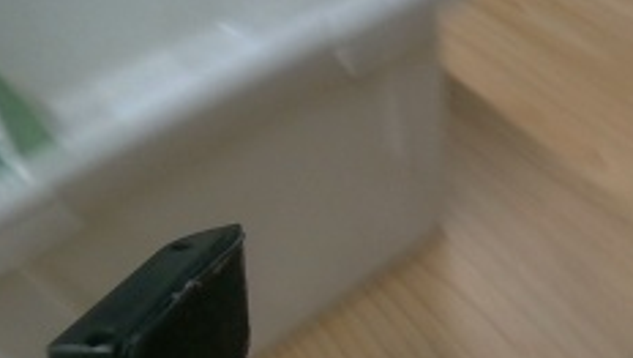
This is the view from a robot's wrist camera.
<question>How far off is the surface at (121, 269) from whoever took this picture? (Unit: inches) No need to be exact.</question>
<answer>Approx. 7 inches</answer>
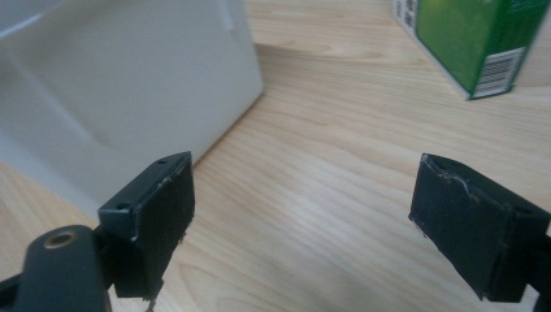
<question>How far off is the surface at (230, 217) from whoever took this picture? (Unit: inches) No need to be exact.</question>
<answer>Approx. 7 inches</answer>
